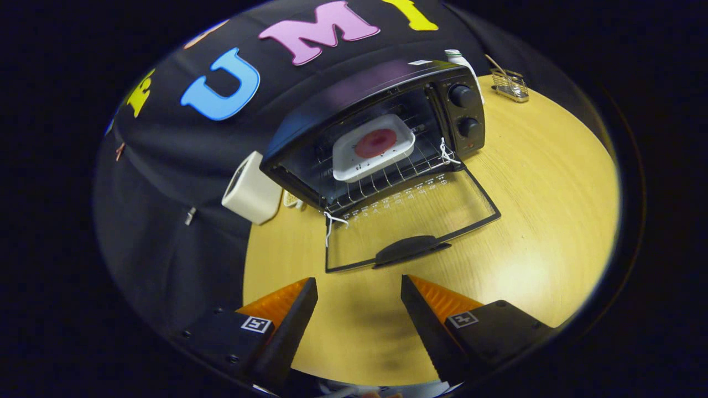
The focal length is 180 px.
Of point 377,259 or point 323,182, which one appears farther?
point 323,182

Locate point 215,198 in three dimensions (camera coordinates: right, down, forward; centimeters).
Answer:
(-62.8, -3.8, 61.6)

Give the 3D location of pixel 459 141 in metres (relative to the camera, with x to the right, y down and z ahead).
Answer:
(0.156, -0.114, 0.233)

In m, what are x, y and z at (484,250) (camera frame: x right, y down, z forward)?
(0.179, 0.073, 0.207)

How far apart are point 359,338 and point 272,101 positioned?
0.82 metres

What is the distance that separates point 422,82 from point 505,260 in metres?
0.28

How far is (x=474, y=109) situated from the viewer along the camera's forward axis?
17.7 cm

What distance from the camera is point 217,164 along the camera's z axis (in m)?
0.58

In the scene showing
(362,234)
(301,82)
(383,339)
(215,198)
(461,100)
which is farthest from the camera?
(215,198)

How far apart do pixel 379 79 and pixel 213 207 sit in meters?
0.81

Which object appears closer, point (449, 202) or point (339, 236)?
point (449, 202)

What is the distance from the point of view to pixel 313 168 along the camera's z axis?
340mm

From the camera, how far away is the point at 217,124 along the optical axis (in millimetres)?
487

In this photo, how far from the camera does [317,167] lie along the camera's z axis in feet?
1.18

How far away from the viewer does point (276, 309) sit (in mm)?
87

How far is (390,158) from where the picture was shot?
249mm

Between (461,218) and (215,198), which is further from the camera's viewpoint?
(215,198)

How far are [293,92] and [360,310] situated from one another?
0.76m

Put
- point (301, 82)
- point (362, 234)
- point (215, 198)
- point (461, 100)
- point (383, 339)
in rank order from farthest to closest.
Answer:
1. point (215, 198)
2. point (301, 82)
3. point (362, 234)
4. point (383, 339)
5. point (461, 100)

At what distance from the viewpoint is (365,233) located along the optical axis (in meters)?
0.32

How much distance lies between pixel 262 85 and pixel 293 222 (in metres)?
0.58

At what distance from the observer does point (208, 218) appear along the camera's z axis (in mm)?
580

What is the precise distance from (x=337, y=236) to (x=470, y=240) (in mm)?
241
